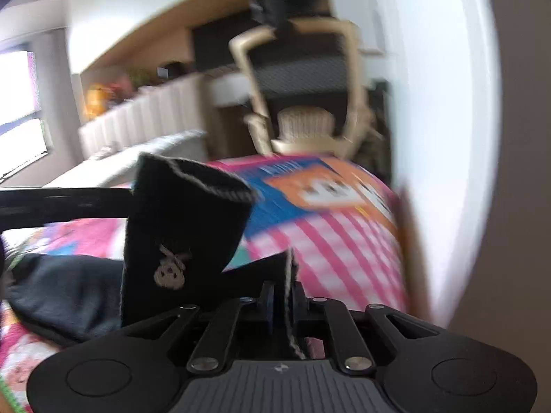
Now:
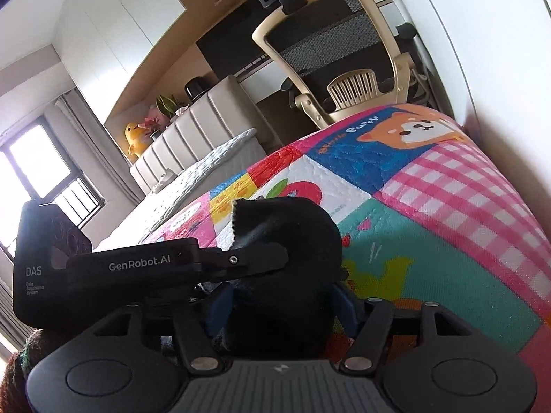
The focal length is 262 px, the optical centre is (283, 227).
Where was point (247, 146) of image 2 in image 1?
[191, 146]
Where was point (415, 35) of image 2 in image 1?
[390, 94]
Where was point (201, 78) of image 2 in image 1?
[180, 65]
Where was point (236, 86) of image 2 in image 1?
[202, 84]
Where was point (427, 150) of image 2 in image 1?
[316, 214]
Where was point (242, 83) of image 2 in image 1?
[209, 83]
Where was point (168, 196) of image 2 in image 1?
[103, 168]
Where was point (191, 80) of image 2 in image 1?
[171, 63]
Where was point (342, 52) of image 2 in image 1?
[310, 88]
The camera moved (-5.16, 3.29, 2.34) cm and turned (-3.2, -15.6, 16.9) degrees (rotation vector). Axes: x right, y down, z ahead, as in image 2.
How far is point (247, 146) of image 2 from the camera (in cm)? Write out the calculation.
Match in image 1: (191, 146)
Lens distortion: too large to triangulate
Depth ≈ 126.9 cm
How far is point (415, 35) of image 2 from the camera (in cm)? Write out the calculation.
Match in image 1: (390, 94)
Lens distortion: too large to triangulate
Depth ≈ 65.0 cm
